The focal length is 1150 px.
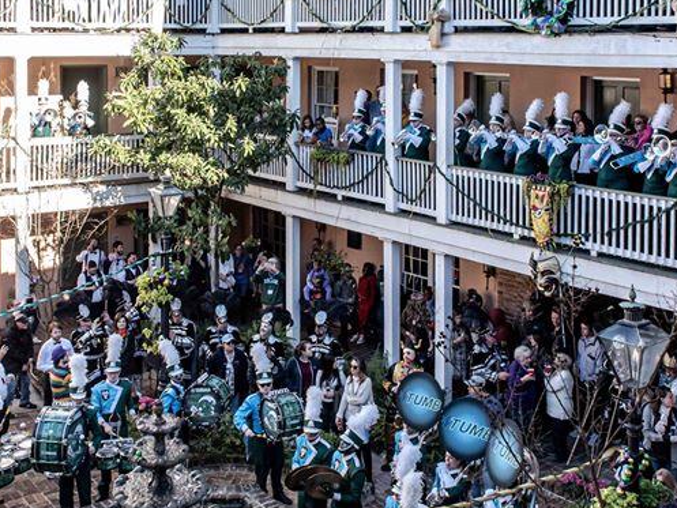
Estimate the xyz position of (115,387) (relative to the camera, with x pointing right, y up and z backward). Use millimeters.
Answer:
(-2667, -1593, -13578)

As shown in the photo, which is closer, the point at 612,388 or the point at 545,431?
the point at 612,388

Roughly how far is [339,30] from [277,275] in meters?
4.66

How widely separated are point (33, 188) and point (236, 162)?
164 inches

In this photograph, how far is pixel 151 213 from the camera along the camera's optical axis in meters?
19.3

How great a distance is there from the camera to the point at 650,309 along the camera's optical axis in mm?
15333

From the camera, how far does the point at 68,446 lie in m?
12.6

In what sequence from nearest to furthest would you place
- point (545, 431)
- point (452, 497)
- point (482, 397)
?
point (452, 497)
point (482, 397)
point (545, 431)

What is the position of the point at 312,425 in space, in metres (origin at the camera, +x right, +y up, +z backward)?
(-0.28, -1.87, -12.46)

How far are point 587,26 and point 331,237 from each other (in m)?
10.1

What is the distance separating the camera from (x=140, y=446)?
38.8 ft

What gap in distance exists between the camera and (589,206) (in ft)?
50.6

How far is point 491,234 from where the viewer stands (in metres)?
17.1

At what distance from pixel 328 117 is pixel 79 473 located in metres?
12.8

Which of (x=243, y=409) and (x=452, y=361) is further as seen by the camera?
(x=452, y=361)

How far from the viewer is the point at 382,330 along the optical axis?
830 inches

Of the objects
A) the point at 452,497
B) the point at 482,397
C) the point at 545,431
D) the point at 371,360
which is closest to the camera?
the point at 452,497

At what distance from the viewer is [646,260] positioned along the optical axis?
1475 centimetres

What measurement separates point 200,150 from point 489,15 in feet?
19.6

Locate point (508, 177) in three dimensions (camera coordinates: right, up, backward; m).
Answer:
(2.45, 1.10, -16.61)

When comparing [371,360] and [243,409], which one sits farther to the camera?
[371,360]

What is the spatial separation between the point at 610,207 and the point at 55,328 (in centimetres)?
757

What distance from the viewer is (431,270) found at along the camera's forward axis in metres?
20.9
